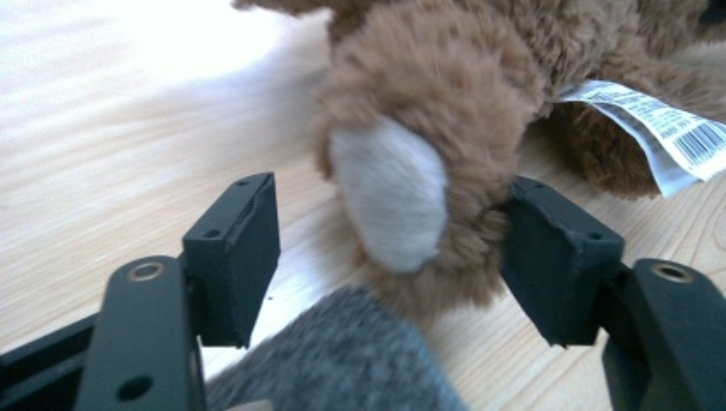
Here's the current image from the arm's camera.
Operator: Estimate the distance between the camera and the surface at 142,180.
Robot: Around 7.3 inches.
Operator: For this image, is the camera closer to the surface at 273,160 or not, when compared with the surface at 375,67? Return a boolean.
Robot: False
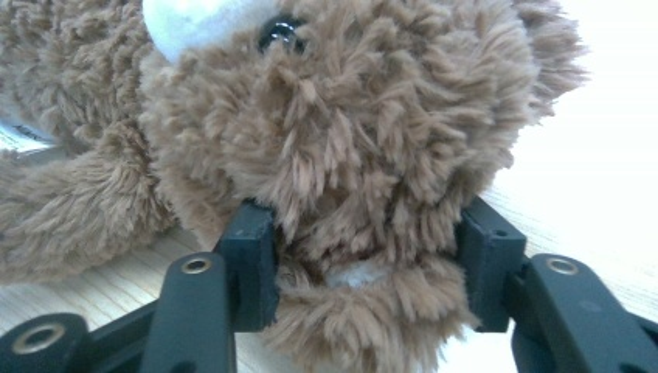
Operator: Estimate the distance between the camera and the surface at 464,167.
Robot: Around 3.1 inches.
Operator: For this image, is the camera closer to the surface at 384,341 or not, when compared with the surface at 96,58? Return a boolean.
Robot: True
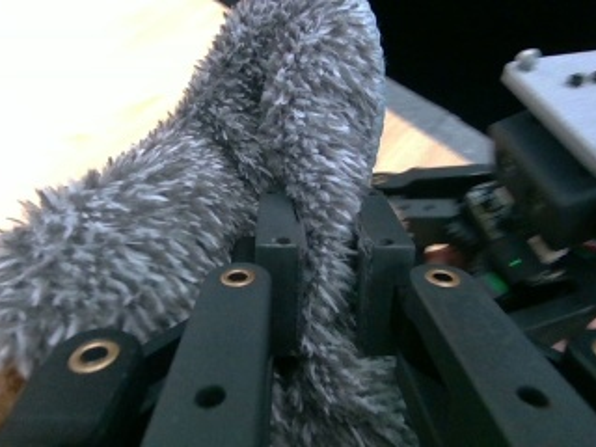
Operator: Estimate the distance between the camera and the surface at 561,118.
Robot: Around 4.9 inches.
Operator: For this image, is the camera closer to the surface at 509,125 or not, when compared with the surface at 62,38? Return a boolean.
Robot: True
